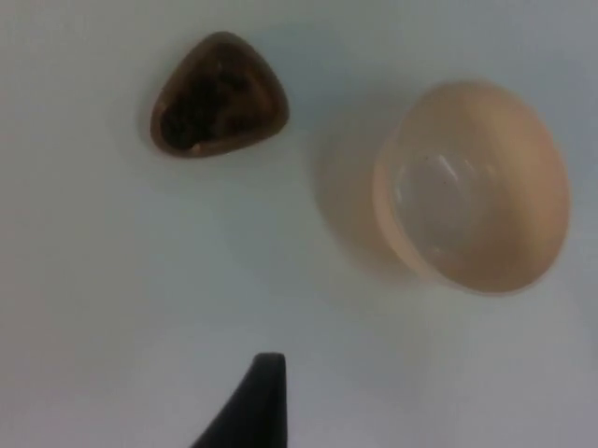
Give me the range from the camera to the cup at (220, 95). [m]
approximately 0.374 metres
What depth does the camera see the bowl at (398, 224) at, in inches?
approximately 14.3 inches
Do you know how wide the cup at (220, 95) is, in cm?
approximately 9.0 centimetres
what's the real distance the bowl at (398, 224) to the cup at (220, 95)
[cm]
approximately 14.2 centimetres
